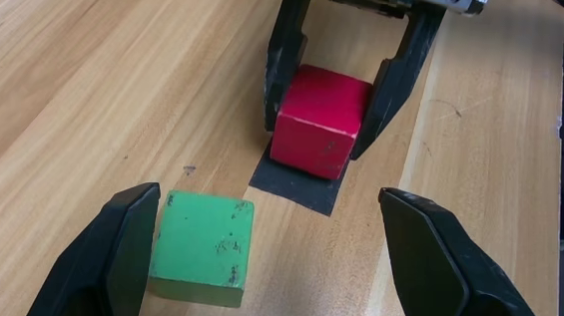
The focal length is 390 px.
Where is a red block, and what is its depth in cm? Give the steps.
Position in the image: (322, 109)
Edge pixels: (302, 169), (335, 73)
Size in pixels = sqrt((335 - 302)^2 + (169 - 73)^2) = 102 px
Actual size: about 5.3 cm
Depth = focal length * actual size / size in pixels = 390 * 5.3 / 102 = 20.3 cm
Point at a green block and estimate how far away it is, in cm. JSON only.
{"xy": [201, 253], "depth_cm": 16.1}
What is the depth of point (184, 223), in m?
0.167
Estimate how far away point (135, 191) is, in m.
0.110
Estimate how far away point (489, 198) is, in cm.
22.5
